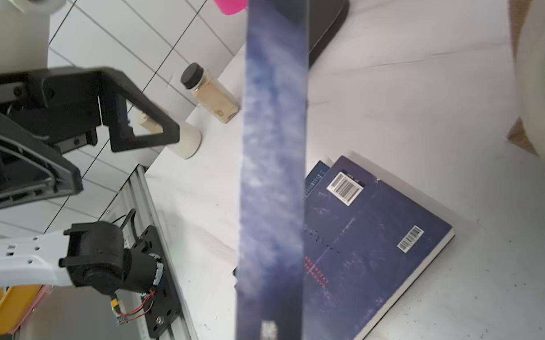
[INFO] depth of the point at (57, 300): 0.680 m
[INFO] the point at (174, 303) vs the point at (429, 280) nearer camera: The point at (429, 280)
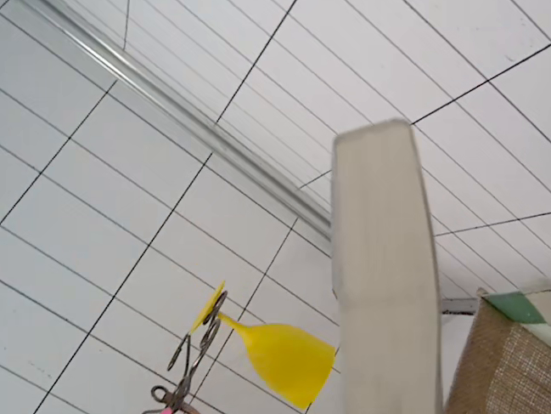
[INFO] depth of the point at (348, 253): 0.085 m
[INFO] the point at (70, 104) vs the point at (281, 361) nearer camera: The point at (281, 361)
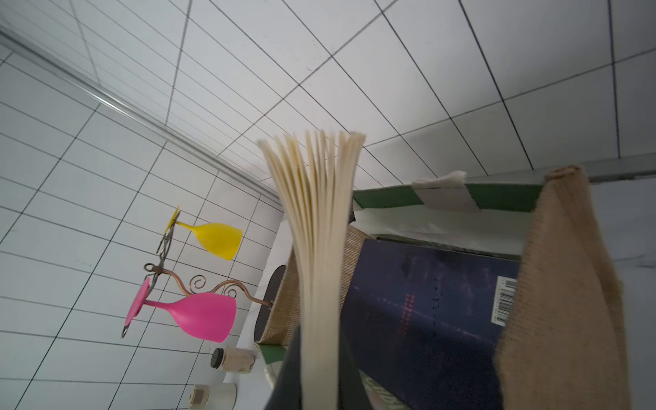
[INFO] depth of the point at (243, 258): 0.834 m
[INFO] the point at (52, 139) vs the point at (407, 334) nearer camera: The point at (407, 334)
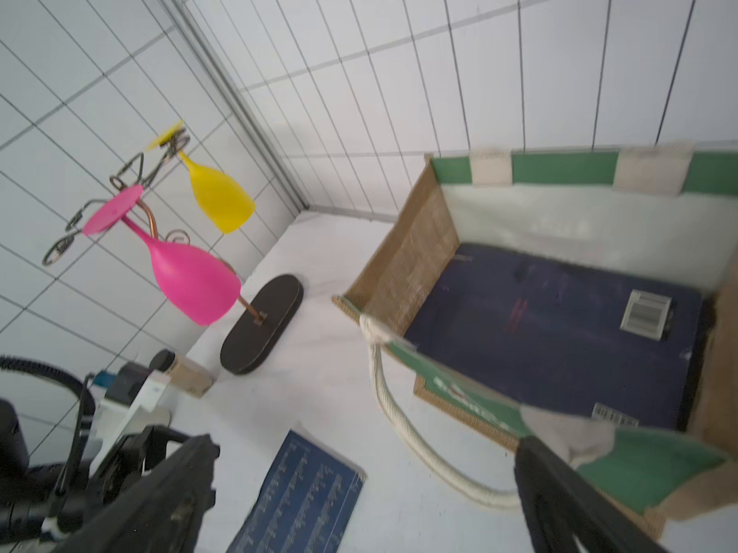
[INFO] depth of the point at (134, 270): 0.626 m
[INFO] the point at (368, 437) vs the point at (640, 153) nearer camera: The point at (640, 153)
